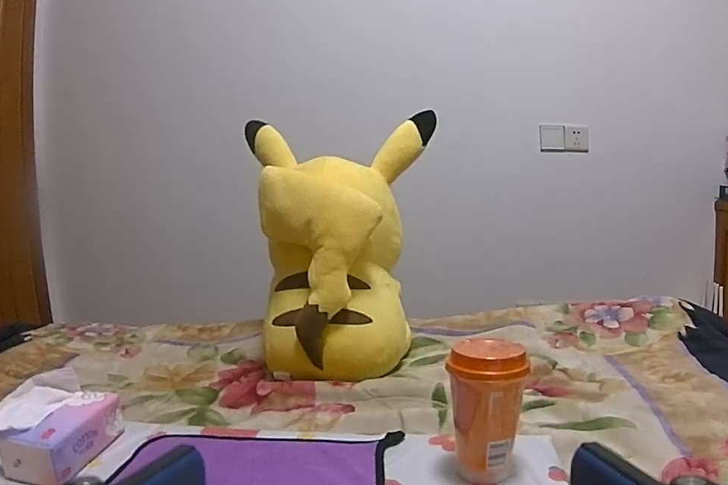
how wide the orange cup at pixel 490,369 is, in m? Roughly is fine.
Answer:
0.06 meters
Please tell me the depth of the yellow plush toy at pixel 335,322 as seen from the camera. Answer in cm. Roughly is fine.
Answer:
83 centimeters
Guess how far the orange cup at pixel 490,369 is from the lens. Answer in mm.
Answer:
494 millimeters
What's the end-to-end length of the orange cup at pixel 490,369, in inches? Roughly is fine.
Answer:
6 inches
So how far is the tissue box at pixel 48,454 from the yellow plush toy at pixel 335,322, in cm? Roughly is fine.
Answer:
46 centimeters
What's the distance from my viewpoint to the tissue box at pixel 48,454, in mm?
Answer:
484 millimeters
